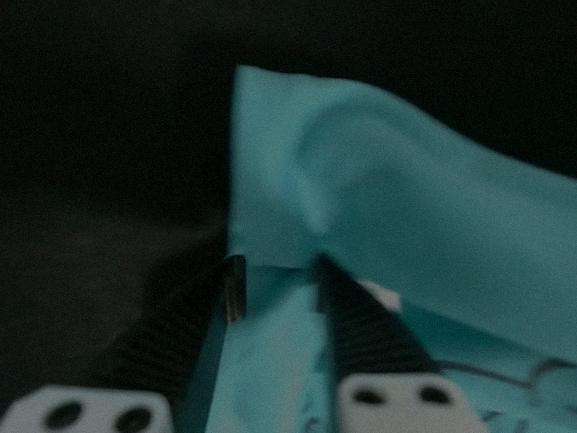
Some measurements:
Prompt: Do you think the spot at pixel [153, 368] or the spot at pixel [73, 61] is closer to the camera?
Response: spot at pixel [153, 368]

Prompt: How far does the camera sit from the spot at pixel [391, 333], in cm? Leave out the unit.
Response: 9.3

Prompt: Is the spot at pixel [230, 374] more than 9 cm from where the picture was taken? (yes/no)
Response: yes

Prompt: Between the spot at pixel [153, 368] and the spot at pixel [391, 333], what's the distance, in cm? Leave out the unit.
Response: 5.2

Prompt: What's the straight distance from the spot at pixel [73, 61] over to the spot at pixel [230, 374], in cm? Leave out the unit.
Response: 11.1

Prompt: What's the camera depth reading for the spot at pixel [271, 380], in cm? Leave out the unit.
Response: 13.7

